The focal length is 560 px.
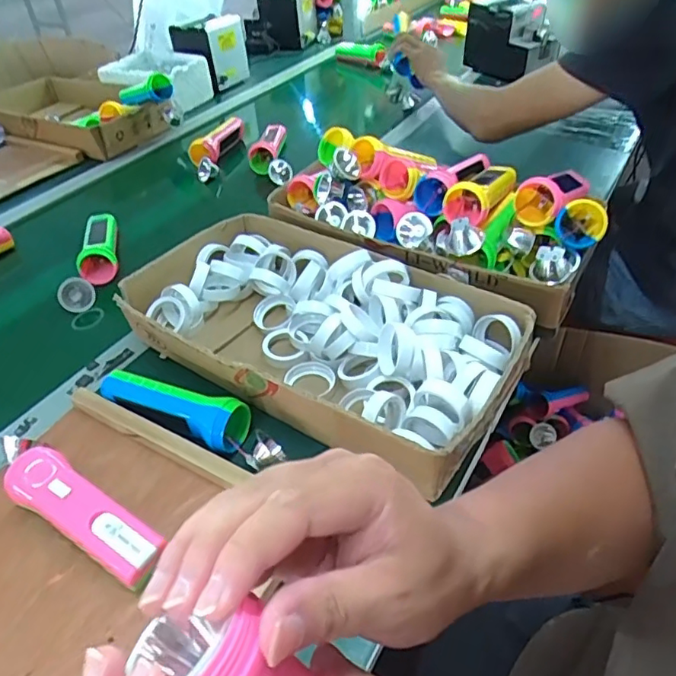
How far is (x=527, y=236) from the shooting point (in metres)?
0.632

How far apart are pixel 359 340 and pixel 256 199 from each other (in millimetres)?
585

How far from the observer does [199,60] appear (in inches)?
48.31

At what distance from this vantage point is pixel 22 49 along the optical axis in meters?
1.813

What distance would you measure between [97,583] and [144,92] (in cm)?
98.1

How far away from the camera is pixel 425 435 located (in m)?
0.505

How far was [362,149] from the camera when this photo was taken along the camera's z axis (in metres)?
0.720

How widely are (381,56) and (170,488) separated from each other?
3.963 ft

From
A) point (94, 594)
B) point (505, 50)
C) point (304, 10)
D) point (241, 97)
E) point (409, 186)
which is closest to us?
point (94, 594)

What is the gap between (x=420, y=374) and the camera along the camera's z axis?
1.800ft

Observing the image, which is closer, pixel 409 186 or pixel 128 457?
pixel 128 457

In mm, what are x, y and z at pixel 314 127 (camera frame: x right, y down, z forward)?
(-74, -653, 1743)

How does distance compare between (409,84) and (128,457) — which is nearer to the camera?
(128,457)

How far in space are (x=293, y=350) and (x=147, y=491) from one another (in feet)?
0.697

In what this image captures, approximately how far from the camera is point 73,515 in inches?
18.09

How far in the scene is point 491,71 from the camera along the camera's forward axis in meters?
1.310

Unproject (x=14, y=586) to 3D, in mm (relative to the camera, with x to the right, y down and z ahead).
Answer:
(-261, 201, 454)

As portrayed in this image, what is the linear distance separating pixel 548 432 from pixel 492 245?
0.452 m

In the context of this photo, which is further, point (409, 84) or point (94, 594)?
point (409, 84)

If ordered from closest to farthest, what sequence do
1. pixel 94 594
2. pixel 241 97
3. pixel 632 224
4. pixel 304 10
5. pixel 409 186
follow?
pixel 94 594, pixel 409 186, pixel 632 224, pixel 241 97, pixel 304 10

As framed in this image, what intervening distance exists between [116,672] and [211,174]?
93.2 centimetres

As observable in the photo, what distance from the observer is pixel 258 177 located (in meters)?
1.021

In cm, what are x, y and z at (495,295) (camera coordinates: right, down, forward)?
(16.5, -4.4, 58.6)
